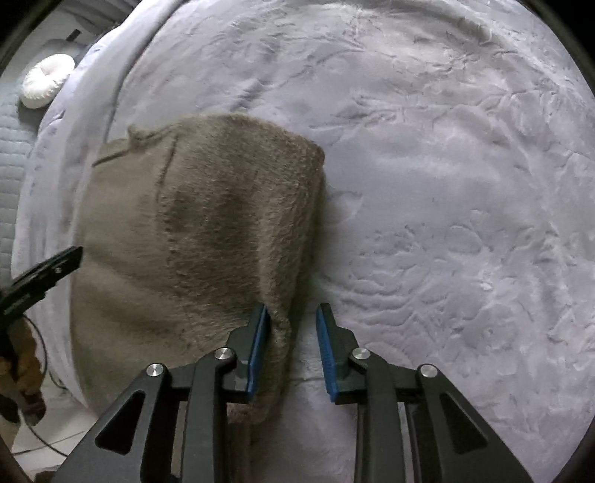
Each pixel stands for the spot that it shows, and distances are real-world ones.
point-to-point distance the spot at pixel (209, 157)–the spot at pixel (295, 423):
16cm
direct distance the spot at pixel (306, 193)–the spot at pixel (472, 271):
9cm
depth difference (the spot at pixel (209, 157) farther than the spot at pixel (450, 255)):
2cm
the spot at pixel (293, 439) distance from the spot at pixel (264, 135):
17cm
the spot at pixel (472, 271) camera distance:
9cm
depth to the spot at pixel (264, 135):
11cm
distance camera to the spot at pixel (295, 423):
10cm
